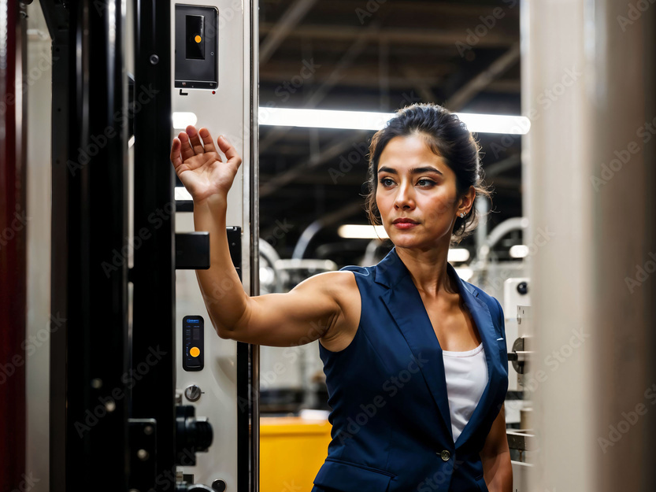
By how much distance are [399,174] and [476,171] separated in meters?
0.27

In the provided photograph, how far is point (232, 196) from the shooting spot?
1.88 meters

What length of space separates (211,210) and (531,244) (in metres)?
0.90

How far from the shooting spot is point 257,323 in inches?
59.2

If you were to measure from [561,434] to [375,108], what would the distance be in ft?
26.2

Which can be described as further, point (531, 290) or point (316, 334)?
point (316, 334)

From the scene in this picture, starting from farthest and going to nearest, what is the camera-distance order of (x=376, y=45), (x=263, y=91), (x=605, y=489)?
(x=263, y=91) → (x=376, y=45) → (x=605, y=489)

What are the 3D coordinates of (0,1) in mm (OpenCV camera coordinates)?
(-647, -484, 1226)

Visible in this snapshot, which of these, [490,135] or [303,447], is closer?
[303,447]

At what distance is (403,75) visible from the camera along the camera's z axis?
283 inches

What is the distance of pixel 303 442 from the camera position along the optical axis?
3266 mm

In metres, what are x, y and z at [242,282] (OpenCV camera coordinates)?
(-0.26, 0.11, 1.88)

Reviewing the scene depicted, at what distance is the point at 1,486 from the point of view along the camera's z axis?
1.24 m

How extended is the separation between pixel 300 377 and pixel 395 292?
7.42 metres

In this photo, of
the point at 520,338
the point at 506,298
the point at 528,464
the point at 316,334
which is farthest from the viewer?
the point at 506,298

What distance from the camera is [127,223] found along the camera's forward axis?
3.36 ft

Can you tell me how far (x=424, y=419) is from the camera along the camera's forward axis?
5.27 feet

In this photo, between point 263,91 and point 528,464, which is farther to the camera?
point 263,91

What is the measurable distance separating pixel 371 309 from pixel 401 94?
6378mm

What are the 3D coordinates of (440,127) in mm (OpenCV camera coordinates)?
(336, -355, 1873)

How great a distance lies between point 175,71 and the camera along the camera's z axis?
1824mm

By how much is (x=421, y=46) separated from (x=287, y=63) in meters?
1.52

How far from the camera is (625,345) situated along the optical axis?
0.45 m
